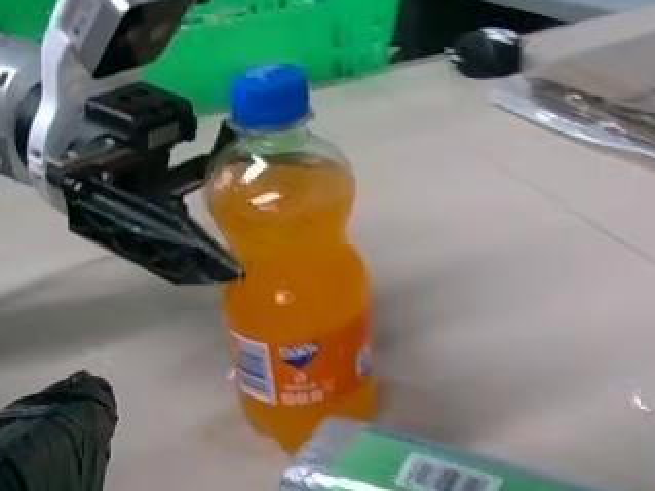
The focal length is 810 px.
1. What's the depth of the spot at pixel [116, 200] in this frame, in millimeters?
roughly 313 mm
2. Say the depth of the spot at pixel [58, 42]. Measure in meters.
roughly 0.33 m
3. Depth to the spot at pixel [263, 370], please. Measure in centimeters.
roughly 31 cm
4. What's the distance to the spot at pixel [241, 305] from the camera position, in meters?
roughly 0.30 m
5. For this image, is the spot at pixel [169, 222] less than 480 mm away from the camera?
yes
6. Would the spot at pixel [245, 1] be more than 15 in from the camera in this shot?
yes
